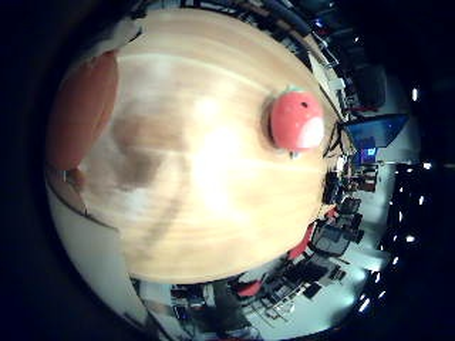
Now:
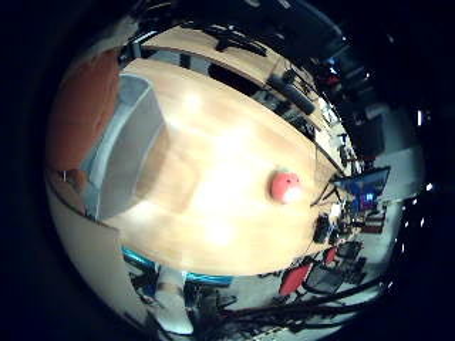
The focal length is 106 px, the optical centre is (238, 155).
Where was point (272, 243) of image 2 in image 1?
[281, 221]
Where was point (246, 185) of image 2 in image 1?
[217, 124]
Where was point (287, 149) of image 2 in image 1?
[284, 71]
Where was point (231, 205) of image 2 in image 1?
[189, 172]
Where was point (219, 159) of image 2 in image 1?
[152, 82]
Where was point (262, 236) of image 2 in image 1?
[265, 216]
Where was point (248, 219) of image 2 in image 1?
[233, 194]
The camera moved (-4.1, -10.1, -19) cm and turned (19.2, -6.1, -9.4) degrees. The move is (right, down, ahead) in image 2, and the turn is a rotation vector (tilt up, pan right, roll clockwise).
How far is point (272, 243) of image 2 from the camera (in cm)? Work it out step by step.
Same point in image 1: (281, 221)
Lens distortion: too large to triangulate
Estimated depth ≈ 34.9 cm
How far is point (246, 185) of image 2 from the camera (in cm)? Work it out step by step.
Same point in image 1: (217, 124)
Lens distortion: small
Without the rotation = (217, 124) rotated by (-19.2, 6.1, 9.4) degrees = (231, 158)
Parallax in y = 158 − 185 = -27 px
Pixels from centre = 158 − 155 = 3 px
Depth = (focal length × move down − pixels from centre × move ahead) / parallax = (106 × (-10.1) − 3 × (-19)) / (-27) = (-1070.6 − (-57)) / (-27) = -1013.6 / (-27) = 37.5 cm
